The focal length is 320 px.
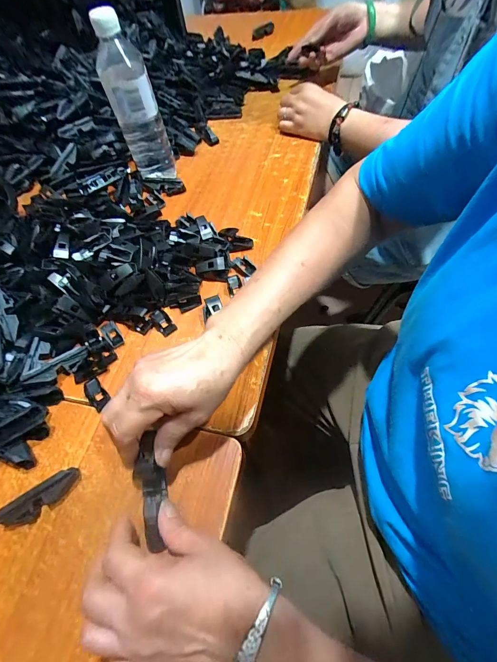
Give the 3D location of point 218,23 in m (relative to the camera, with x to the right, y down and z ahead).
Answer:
(-0.084, -0.883, 0.955)

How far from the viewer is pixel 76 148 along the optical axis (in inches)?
23.33

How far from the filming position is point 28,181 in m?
0.610

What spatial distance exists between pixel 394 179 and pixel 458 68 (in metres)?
0.358

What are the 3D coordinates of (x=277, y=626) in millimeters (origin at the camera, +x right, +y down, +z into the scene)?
(19, 190, 201)

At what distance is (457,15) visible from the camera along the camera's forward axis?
1.623 feet

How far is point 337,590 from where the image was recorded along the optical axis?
346 mm

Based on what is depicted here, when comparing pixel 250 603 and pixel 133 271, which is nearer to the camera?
pixel 250 603

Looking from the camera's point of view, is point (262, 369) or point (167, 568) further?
point (262, 369)

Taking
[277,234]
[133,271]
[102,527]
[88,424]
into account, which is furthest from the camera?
[277,234]

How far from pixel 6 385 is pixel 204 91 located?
68.1cm

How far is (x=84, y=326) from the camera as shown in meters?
0.401

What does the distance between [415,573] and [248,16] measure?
135.7 centimetres

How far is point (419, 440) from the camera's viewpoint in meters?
0.249

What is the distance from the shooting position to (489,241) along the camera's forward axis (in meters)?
0.204

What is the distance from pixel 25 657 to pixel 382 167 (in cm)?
50.7

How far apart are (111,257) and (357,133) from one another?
45.1cm

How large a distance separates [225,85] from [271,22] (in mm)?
432

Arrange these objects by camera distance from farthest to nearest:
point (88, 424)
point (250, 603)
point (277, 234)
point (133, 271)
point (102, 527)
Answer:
point (277, 234), point (133, 271), point (88, 424), point (102, 527), point (250, 603)

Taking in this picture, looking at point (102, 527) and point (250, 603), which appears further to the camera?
point (102, 527)

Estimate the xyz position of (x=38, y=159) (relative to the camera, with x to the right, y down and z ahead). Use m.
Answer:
(-0.381, -0.311, 0.607)

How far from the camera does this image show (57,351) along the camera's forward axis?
39.7cm

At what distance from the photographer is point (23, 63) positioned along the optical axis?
2.306 feet
